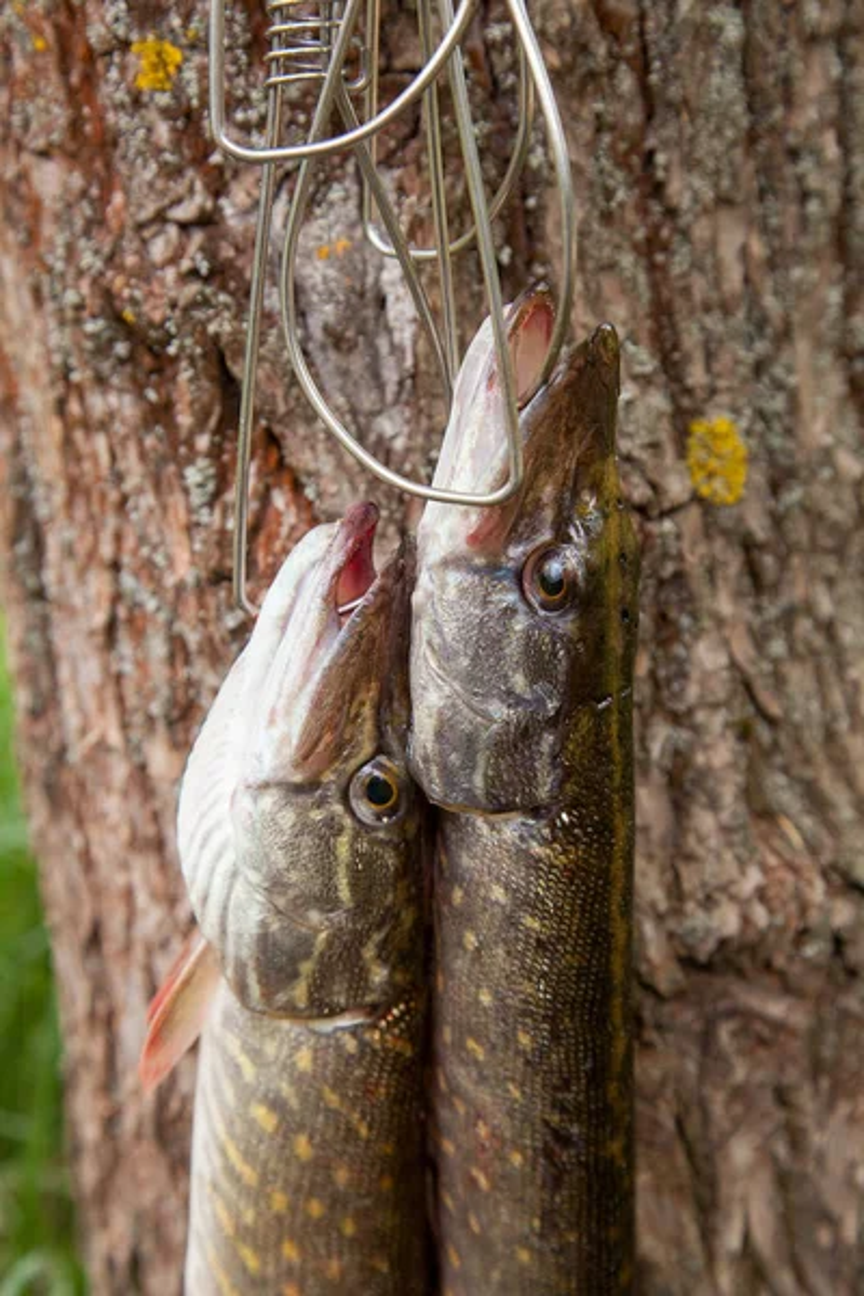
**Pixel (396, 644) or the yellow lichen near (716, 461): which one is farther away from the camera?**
the yellow lichen near (716, 461)

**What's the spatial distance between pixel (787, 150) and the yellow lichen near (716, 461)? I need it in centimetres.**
8.5cm

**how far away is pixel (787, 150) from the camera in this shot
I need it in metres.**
0.448m

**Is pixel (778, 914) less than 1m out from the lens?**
yes

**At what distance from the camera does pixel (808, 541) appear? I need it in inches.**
18.8in

